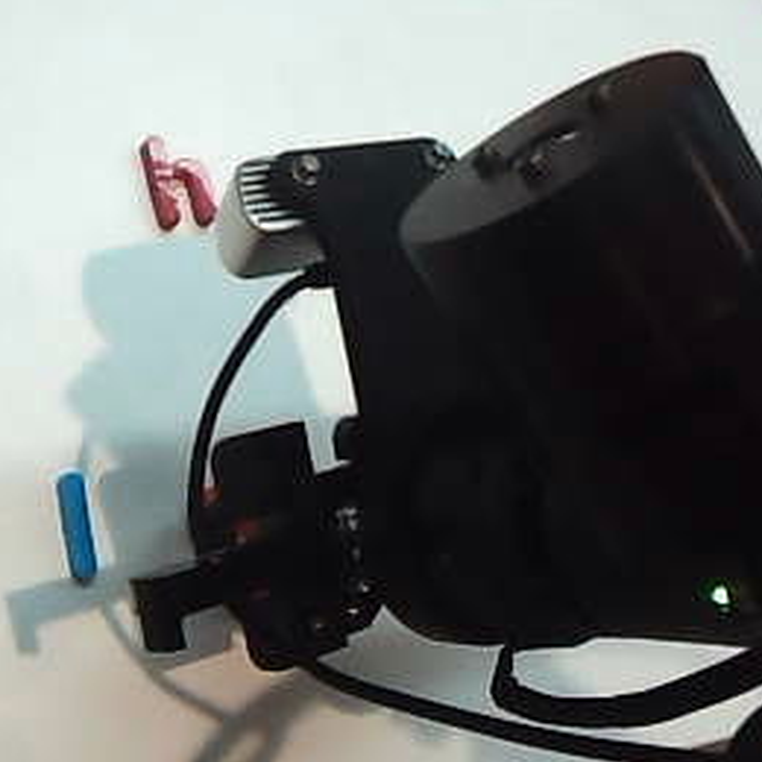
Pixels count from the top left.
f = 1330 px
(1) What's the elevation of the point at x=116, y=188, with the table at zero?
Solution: 0.0 centimeters.
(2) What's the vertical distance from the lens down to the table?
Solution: 38.1 centimeters.
